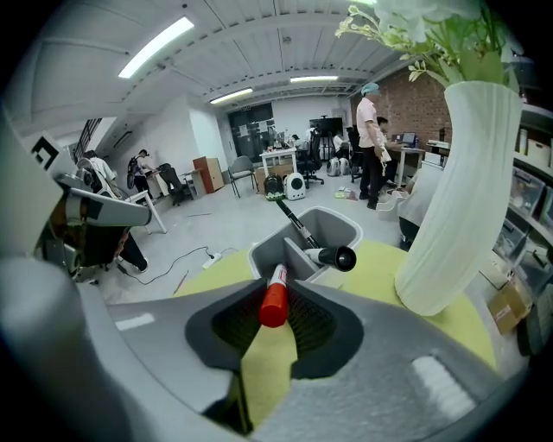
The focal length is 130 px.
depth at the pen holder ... 0.5 feet
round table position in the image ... [371, 279]
